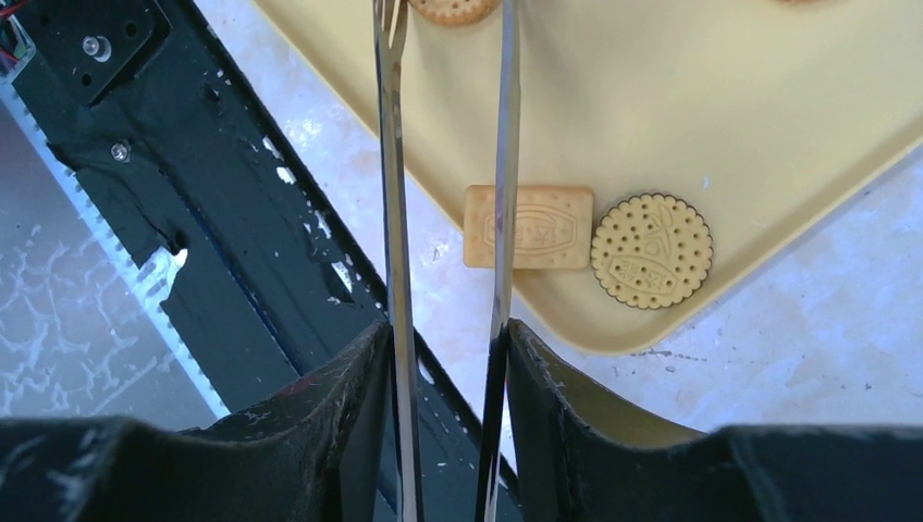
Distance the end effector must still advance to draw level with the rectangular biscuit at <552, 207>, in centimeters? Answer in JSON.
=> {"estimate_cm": 6.8}
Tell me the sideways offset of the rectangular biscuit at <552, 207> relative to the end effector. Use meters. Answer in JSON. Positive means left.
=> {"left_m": -0.043}
